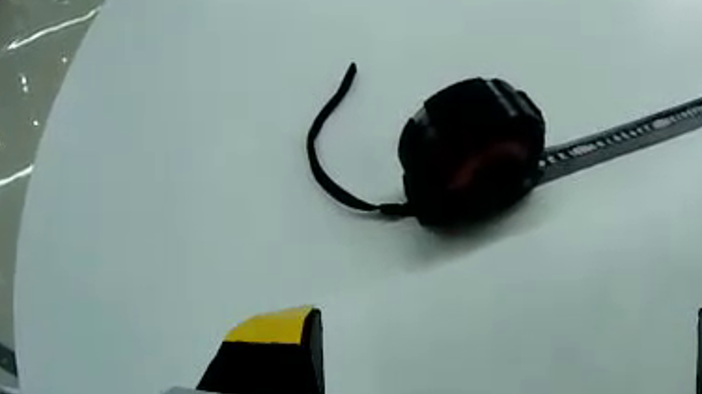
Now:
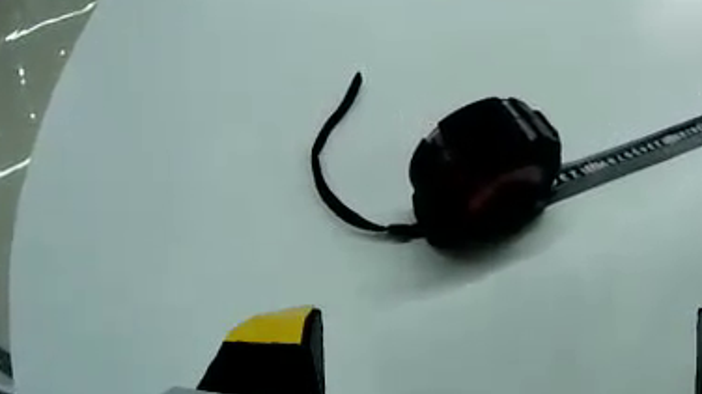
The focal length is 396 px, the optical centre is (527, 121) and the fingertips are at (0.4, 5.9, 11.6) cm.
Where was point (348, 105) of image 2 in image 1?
[343, 93]
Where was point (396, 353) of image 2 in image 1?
[389, 331]
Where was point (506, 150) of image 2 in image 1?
[490, 128]
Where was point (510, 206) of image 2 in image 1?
[495, 183]
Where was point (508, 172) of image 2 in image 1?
[490, 148]
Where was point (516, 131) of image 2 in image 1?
[498, 109]
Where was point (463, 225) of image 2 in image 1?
[452, 203]
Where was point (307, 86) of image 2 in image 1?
[304, 78]
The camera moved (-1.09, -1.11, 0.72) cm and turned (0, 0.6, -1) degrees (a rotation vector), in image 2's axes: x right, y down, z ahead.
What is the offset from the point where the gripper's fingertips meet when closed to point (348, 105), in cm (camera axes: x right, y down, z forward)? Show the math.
In image 1: (343, 93)
Lens distortion: too large to triangulate
Depth ≈ 28.2 cm
Right of the camera ≈ -13.7 cm
Down from the camera ≈ -1.2 cm
From the fingertips = (right, down, depth) − fingertips = (-13.7, -1.2, 28.2) − (0.4, 5.9, 11.6) = (-14.1, -7.1, 16.6) cm
If I closed now, would that point be between the fingertips? no
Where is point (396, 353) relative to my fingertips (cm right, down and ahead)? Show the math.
In image 1: (389, 331)
Lens distortion: too large to triangulate
Depth ≈ 17.6 cm
Right of the camera ≈ -6.9 cm
Down from the camera ≈ 12.3 cm
From the fingertips = (right, down, depth) − fingertips = (-6.9, 12.3, 17.6) − (0.4, 5.9, 11.6) = (-7.3, 6.4, 6.0) cm
If I closed now, would that point be between the fingertips? no
